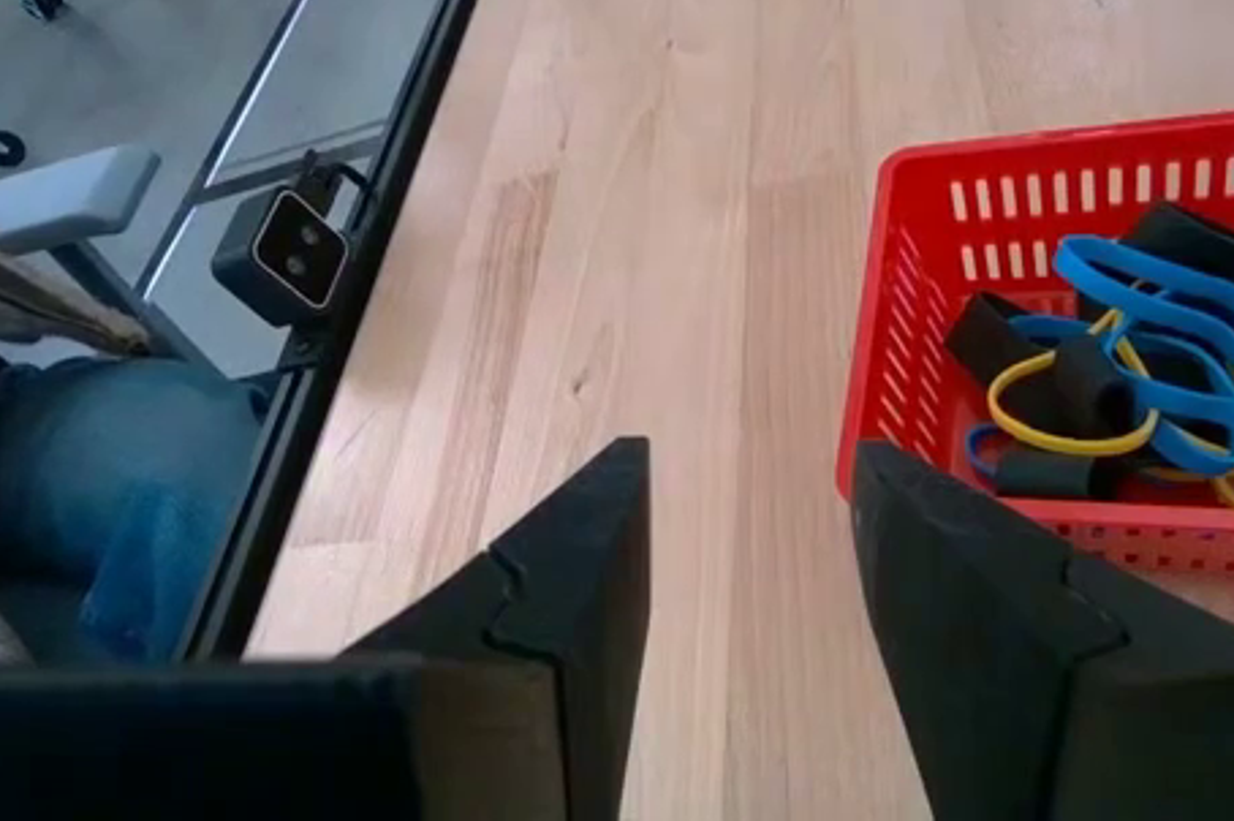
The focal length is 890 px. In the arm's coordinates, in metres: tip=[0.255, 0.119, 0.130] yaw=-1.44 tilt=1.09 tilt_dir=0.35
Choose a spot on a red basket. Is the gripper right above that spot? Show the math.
Red basket: at (1227, 360)
Spot straight below the gripper: (956, 760)
Offset right in the picture ≈ 0.086 m
Offset up in the picture ≈ 0.077 m
Picture right, in the arm's axes = (cos(yaw), sin(yaw)) = (cos(-1.44), sin(-1.44)) = (0.130, -0.991)
Picture up, in the arm's axes = (-sin(yaw), cos(yaw)) = (0.991, 0.130)
Move = offset right × picture right + offset up × picture up = 0.086 × (0.130, -0.991) + 0.077 × (0.991, 0.130) = (0.087, -0.075) m
Goal = tip + move = (0.255, 0.119) + (0.087, -0.075) = (0.342, 0.044) m
Distance to move = √(0.087² + (-0.075)²) = 0.115 m
Lined up (within 0.02 m)? 0.115 ≥ 0.02, so no
